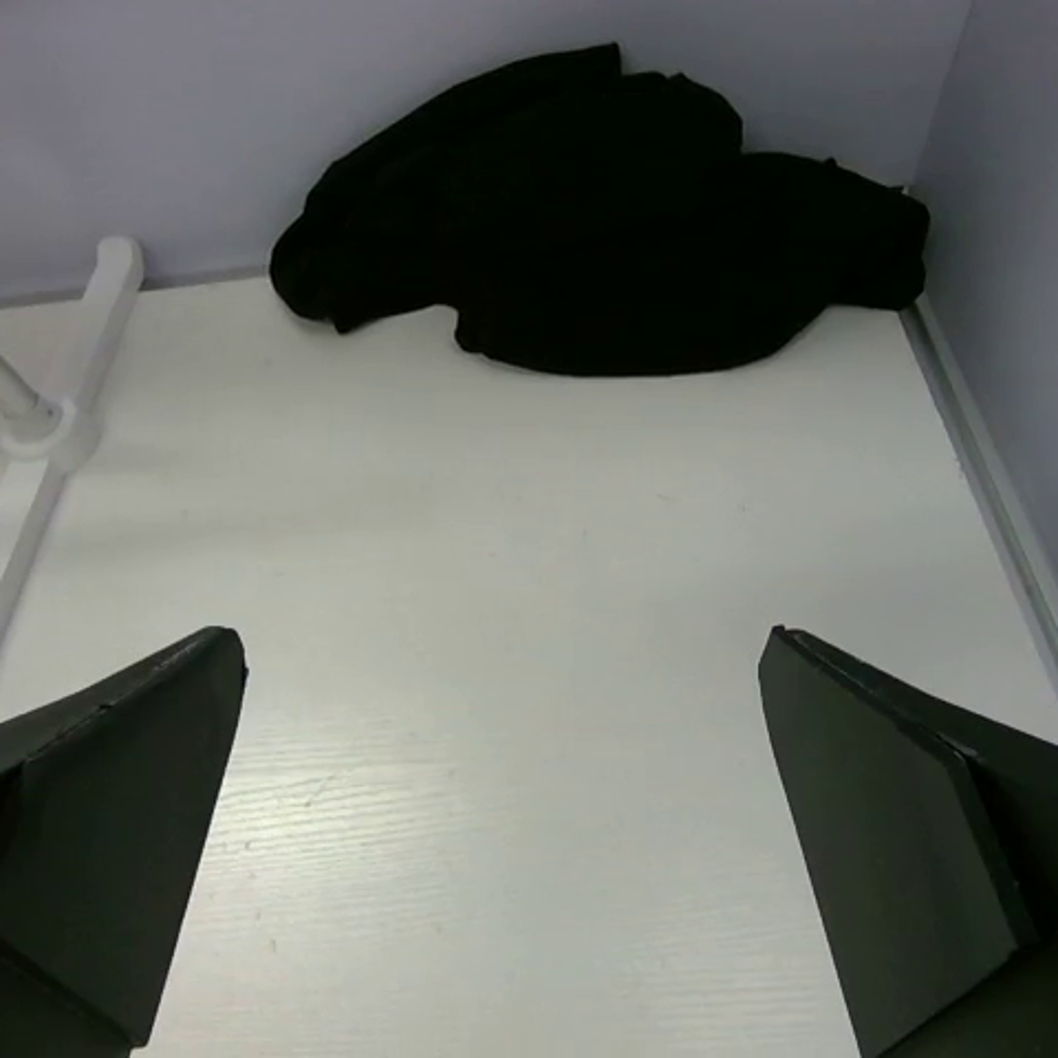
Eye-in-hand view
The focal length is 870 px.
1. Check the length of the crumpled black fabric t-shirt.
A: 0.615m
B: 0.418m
B: 0.418m
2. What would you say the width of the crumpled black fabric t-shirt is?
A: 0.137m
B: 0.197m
B: 0.197m
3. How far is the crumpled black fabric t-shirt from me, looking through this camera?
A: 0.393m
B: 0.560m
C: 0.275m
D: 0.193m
B: 0.560m
